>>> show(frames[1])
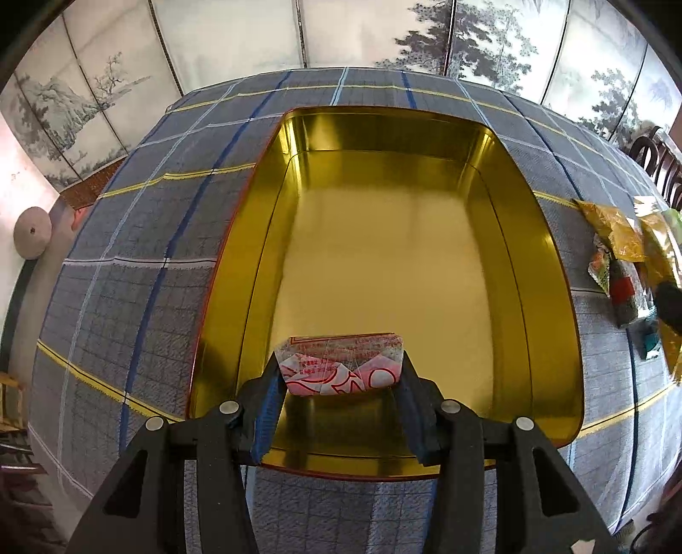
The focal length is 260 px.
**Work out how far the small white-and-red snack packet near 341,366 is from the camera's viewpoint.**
98 mm

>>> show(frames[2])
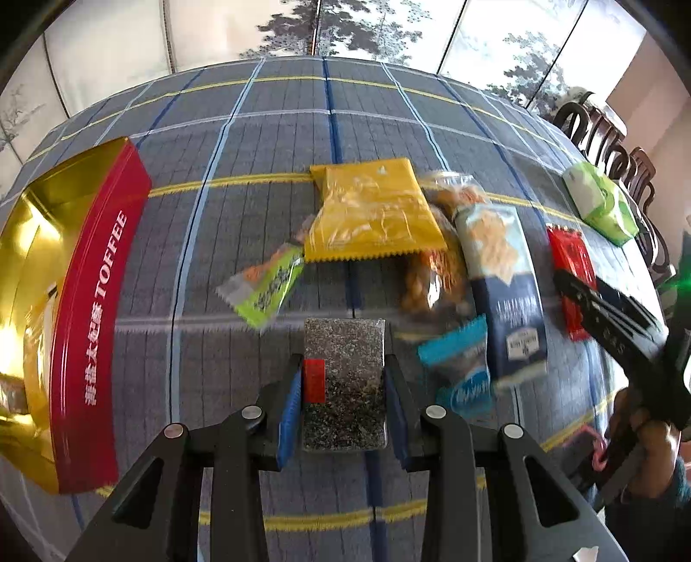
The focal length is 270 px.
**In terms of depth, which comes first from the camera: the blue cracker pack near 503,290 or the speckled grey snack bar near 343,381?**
The speckled grey snack bar

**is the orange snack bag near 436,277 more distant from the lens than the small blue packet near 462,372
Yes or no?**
Yes

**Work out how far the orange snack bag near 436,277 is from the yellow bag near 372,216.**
48 mm

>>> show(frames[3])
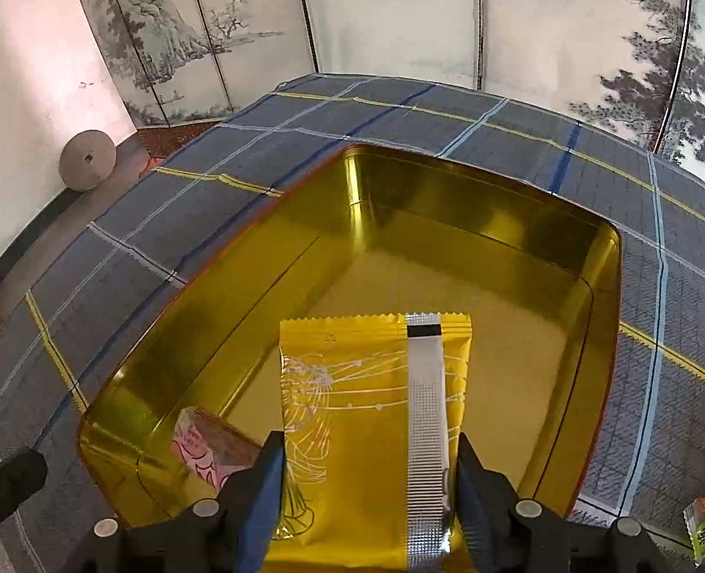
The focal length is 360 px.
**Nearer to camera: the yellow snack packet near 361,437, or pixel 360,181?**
The yellow snack packet near 361,437

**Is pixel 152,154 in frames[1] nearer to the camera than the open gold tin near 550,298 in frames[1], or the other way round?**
The open gold tin near 550,298 in frames[1]

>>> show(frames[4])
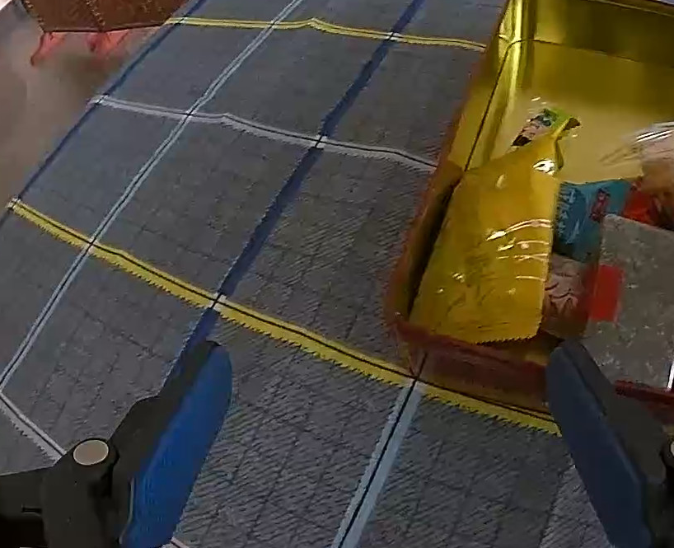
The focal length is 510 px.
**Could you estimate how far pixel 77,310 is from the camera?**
258 mm

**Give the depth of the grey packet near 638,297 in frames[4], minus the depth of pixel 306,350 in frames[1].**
43 mm

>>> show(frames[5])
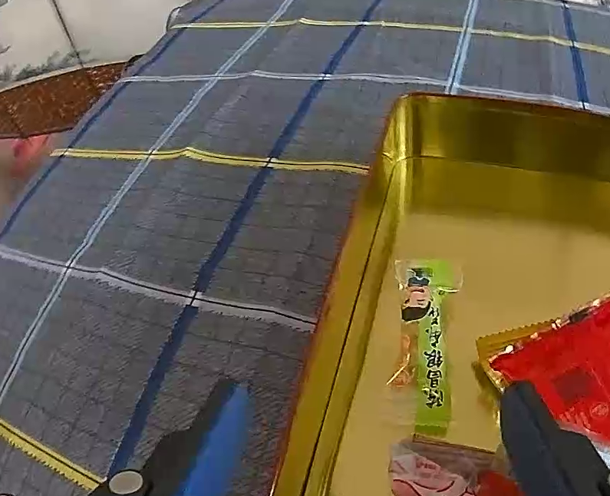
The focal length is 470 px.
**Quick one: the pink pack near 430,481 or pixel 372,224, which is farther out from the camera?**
Pixel 372,224

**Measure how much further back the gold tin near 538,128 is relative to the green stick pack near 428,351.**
49 mm

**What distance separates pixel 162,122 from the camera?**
369 mm

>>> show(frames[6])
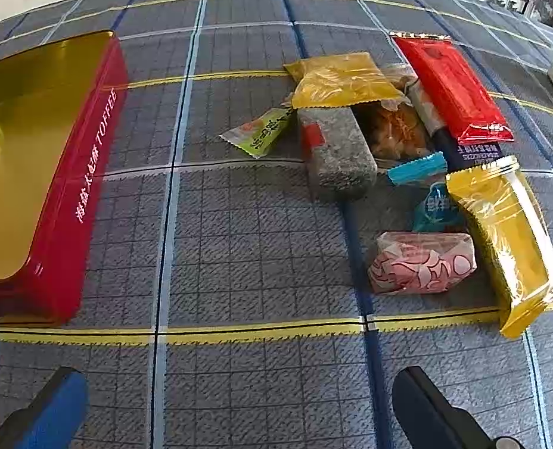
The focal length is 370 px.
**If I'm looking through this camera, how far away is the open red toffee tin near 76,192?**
175 mm

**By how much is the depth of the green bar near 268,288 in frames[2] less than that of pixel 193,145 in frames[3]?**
279 mm

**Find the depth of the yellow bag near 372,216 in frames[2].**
137 mm

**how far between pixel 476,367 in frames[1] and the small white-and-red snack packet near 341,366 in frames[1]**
87 mm

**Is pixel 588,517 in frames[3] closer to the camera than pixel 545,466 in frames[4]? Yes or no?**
Yes

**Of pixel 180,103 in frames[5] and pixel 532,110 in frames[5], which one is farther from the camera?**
Pixel 180,103 in frames[5]

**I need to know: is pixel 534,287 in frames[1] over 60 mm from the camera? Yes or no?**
Yes

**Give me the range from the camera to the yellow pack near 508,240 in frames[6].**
178 mm

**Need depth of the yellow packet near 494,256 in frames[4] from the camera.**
171 mm

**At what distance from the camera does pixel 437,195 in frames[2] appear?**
180 mm

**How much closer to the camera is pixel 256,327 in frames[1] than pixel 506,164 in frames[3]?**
141 mm

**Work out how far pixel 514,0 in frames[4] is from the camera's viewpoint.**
251 mm

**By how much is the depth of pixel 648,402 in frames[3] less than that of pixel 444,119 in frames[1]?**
38 mm

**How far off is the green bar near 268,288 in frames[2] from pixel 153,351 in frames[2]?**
78 mm

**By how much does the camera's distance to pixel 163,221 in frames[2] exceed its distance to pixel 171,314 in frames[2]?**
23 mm

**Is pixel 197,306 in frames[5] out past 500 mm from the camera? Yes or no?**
No

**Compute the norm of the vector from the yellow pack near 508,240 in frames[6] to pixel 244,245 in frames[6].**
150 mm

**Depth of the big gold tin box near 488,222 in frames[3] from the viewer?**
208 mm

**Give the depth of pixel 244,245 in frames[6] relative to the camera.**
195 mm

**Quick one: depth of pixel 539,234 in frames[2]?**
203 mm

